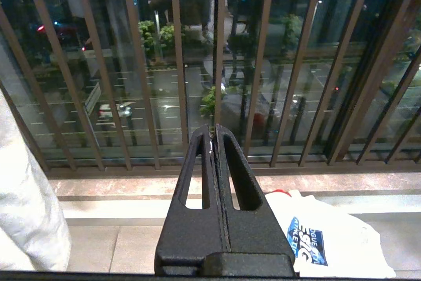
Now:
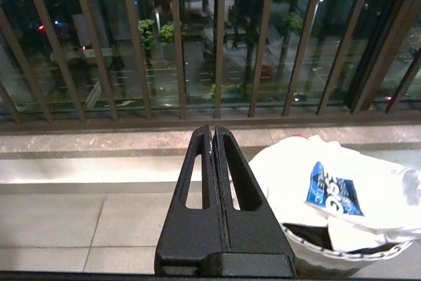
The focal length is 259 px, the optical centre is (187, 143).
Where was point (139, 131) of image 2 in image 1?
[149, 177]
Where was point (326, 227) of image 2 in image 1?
[298, 272]
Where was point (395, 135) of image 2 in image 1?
[363, 183]
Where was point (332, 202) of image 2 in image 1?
[303, 254]
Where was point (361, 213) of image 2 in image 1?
[325, 263]
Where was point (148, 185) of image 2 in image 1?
[156, 220]
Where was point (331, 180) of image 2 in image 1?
[305, 232]
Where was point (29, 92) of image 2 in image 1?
[56, 146]
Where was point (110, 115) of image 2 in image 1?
[124, 162]
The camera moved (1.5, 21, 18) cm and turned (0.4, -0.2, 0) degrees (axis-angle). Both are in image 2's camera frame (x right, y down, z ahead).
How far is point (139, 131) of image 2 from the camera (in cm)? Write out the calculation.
Same point in image 1: (149, 177)
Lens distortion: small
Without the rotation = (149, 177) rotated by (-0.4, 0.2, 0) degrees = (150, 179)
Parallax in y = 179 - 131 = 48 px
Pixels from centre = 179 - 143 = 36 px
Depth = (focal length * move down - pixels from centre * move ahead) / parallax = (259 * 21 - 36 * 18) / 48 = (5439 - 648) / 48 = 4791 / 48 = 99.8 cm
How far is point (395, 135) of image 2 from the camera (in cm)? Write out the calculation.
Same point in image 1: (363, 183)
Lens distortion: small
Without the rotation = (363, 183) rotated by (-0.4, 0.2, 0) degrees = (365, 185)
Parallax in y = 185 - 135 = 50 px
Pixels from centre = 185 - 143 = 42 px
Depth = (focal length * move down - pixels from centre * move ahead) / parallax = (259 * 21 - 42 * 18) / 50 = (5439 - 756) / 50 = 4683 / 50 = 93.7 cm
